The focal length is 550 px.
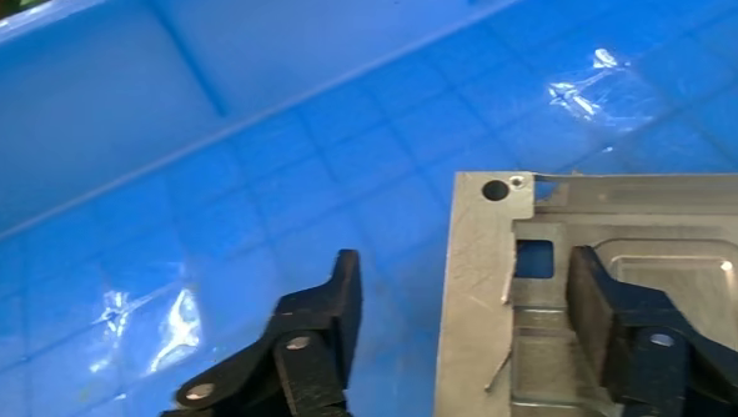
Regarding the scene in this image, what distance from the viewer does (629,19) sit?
31.0cm

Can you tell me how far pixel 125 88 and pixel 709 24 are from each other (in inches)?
12.44

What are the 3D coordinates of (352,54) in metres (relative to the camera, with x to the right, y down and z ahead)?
(-0.008, -0.089, 0.327)

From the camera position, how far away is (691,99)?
0.861 feet

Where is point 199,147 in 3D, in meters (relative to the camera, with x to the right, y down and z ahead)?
(-0.098, -0.035, 0.333)

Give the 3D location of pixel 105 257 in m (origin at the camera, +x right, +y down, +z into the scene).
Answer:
(-0.137, 0.026, 0.298)

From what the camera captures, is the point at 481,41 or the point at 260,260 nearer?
the point at 260,260

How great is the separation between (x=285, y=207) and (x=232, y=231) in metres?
0.029

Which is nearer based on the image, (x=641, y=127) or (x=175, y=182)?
(x=641, y=127)

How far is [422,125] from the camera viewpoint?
29.8 centimetres

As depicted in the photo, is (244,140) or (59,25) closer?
(59,25)

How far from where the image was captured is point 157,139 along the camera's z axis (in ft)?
1.058

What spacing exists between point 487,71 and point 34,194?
26.2 centimetres

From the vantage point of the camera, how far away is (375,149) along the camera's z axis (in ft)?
0.973

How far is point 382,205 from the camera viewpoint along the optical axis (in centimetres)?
27.1

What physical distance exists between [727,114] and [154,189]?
12.02 inches

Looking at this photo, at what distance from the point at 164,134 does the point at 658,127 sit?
10.40 inches

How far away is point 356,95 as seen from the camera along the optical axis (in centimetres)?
32.7

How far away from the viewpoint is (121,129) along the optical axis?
1.019 ft

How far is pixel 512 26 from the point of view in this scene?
329mm

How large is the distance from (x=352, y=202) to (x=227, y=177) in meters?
0.079
